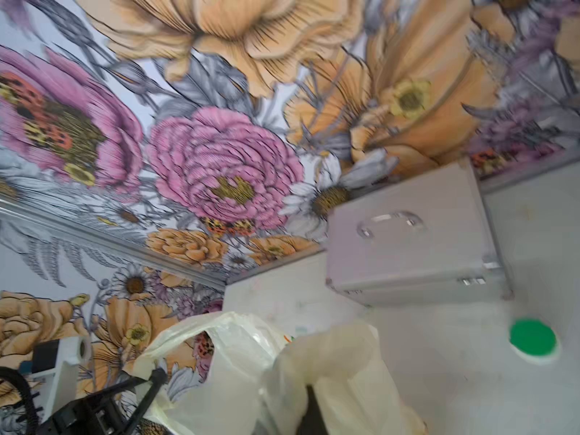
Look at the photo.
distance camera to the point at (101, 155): 50.3 cm
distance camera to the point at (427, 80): 35.6 cm
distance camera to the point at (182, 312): 86.8 cm
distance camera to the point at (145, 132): 45.3 cm
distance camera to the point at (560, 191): 40.4 cm
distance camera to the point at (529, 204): 42.4 cm
